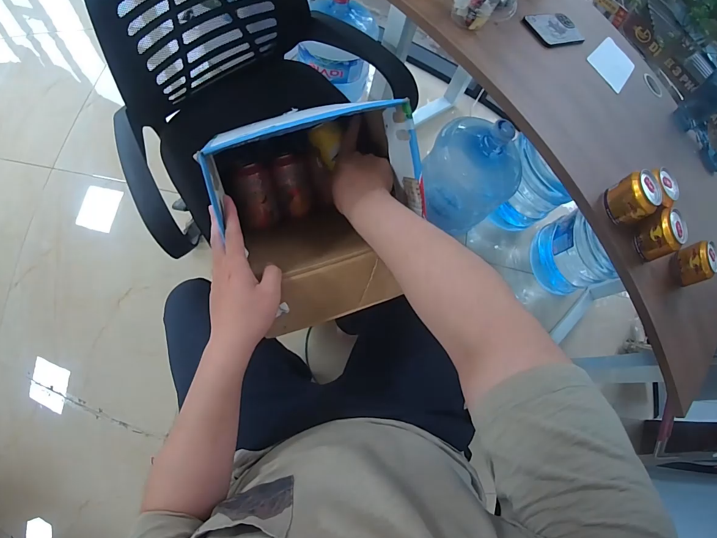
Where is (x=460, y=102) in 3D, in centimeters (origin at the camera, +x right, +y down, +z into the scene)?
(42.7, -64.2, 135.1)

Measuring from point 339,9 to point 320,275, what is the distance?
0.894m

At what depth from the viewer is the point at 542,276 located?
1.248 meters

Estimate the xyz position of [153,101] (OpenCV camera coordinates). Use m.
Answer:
(-0.415, -0.347, 0.634)

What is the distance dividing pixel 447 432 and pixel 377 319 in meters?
0.206

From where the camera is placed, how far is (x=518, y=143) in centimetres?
96.9

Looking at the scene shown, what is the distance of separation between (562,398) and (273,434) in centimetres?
39.2

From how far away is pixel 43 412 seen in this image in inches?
35.77

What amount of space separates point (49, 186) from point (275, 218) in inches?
45.71

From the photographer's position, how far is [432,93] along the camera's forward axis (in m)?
1.387

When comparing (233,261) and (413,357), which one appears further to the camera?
(413,357)

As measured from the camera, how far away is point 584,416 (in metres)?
0.215

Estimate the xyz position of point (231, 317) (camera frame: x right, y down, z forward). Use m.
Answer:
(-0.134, 0.053, 0.384)

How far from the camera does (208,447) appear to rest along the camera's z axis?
34.7 cm

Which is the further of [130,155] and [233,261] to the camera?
[130,155]

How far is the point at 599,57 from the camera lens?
1.934 feet

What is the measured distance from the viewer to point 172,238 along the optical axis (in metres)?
0.603

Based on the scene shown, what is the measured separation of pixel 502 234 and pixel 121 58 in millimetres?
1265

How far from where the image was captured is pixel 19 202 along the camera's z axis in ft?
3.288

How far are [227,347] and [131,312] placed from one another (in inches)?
34.97
